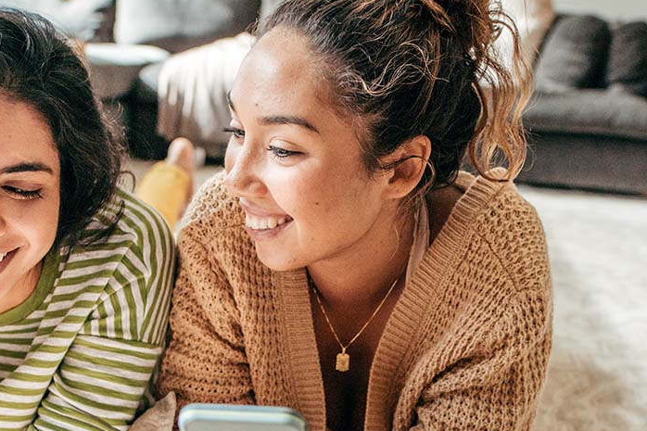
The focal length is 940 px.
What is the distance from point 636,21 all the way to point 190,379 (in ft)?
10.8

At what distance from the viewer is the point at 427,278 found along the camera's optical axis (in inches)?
40.9

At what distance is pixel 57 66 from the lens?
95 centimetres

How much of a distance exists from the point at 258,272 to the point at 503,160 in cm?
169

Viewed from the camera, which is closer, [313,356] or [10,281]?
[10,281]

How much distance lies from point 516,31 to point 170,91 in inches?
99.2

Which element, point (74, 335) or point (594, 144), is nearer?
point (74, 335)

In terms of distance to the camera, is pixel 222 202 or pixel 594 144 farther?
pixel 594 144

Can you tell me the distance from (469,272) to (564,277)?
5.21 ft

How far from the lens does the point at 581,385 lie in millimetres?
1875

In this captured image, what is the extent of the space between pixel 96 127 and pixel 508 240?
18.0 inches

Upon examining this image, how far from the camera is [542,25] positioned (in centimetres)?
381

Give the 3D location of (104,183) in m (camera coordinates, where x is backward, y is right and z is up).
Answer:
(-1.01, -0.24, 0.04)

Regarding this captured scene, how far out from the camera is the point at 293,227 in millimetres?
957

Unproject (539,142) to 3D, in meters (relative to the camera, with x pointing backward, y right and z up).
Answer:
(-3.45, 0.76, 0.26)

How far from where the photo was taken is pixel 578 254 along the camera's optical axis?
2777 millimetres

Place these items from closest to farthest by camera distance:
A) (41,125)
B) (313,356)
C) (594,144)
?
(41,125) → (313,356) → (594,144)

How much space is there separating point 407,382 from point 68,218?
1.34 ft

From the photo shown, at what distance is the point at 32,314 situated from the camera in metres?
1.01

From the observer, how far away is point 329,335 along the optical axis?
1.17m

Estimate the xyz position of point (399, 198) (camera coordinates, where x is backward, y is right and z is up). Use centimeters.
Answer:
(-105, 8, 2)

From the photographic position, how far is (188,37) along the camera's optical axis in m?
3.98

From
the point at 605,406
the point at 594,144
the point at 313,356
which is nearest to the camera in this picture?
the point at 313,356
